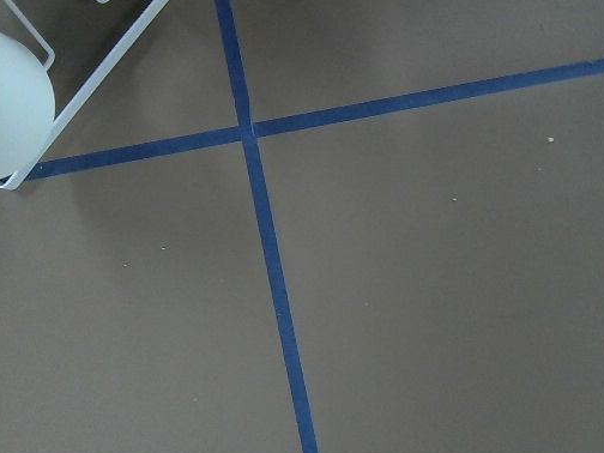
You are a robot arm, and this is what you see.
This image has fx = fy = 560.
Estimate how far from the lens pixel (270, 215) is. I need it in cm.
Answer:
Roughly 36 cm
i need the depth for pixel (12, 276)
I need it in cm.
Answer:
Roughly 35 cm
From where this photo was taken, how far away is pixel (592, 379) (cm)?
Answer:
Roughly 37 cm
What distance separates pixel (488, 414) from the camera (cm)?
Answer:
Roughly 37 cm
